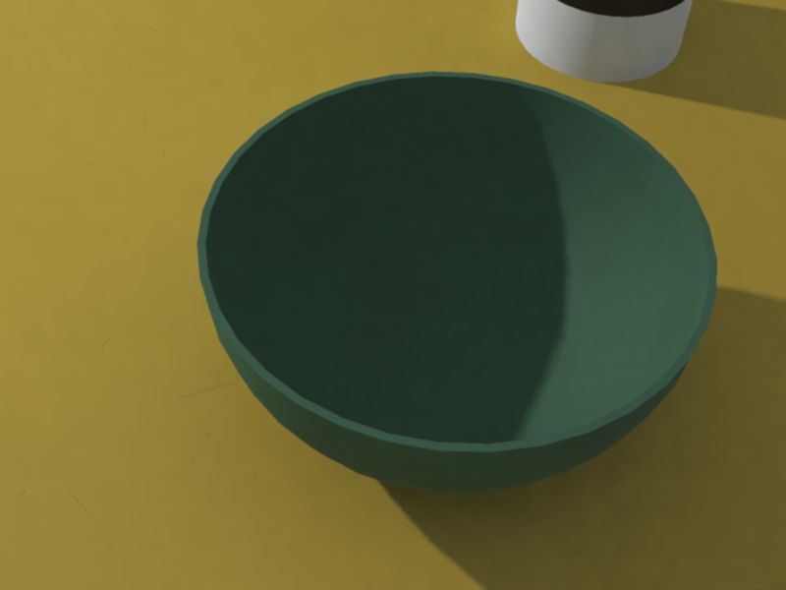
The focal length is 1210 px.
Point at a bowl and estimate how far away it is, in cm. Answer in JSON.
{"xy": [455, 277], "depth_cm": 51.4}
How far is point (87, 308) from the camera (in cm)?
50.5
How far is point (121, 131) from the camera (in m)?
0.577
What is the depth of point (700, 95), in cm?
61.0
